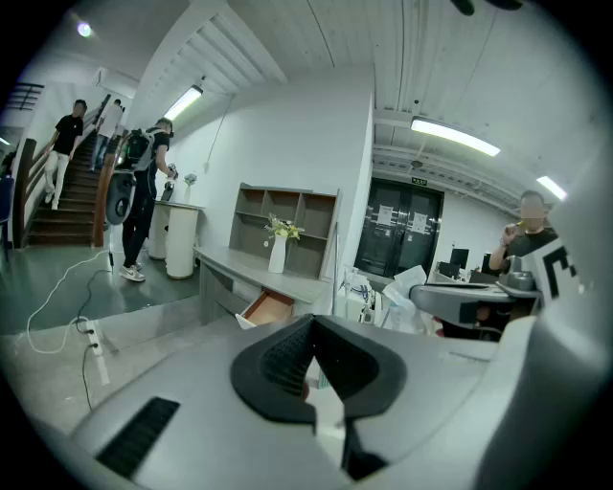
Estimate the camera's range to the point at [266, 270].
From the lens, the point at [266, 270] is about 0.883 meters away.
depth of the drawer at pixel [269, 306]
The drawer at pixel [269, 306] has a depth from the camera of 0.731 meters.
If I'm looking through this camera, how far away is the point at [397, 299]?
From the viewpoint of this photo, the point at [397, 299] is 0.147 meters away.
